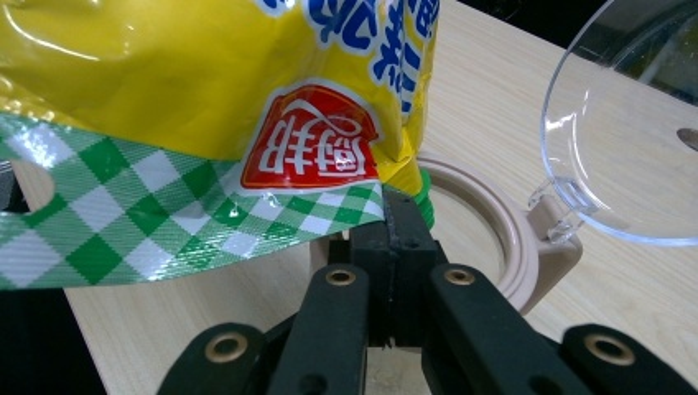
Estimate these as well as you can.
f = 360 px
From the camera, how far is the spot at pixel (158, 318)? (in cm) Say it as you would aloud.
Answer:
nineteen centimetres
From the camera, how far is the spot at pixel (473, 130)? (in cm) Say it as you would aloud.
Answer:
thirty-four centimetres
From the camera, how far is the spot at pixel (460, 283)? (in cm) Say it as you would aloud.
Answer:
seven centimetres
From the camera, how far is the spot at pixel (442, 66)? (in cm) Say it as you would aloud.
Answer:
forty-two centimetres
From the camera, how far is the spot at pixel (58, 353)? (in cm) Say it as you would aloud.
Answer:
eighteen centimetres
From the camera, how far is the spot at pixel (521, 20)? (in cm) Say it as you would aloud.
Answer:
one hundred seventy-five centimetres
What distance is the spot at pixel (433, 290) from the camera at? (in cm) Say it as you would aloud.
Answer:
seven centimetres
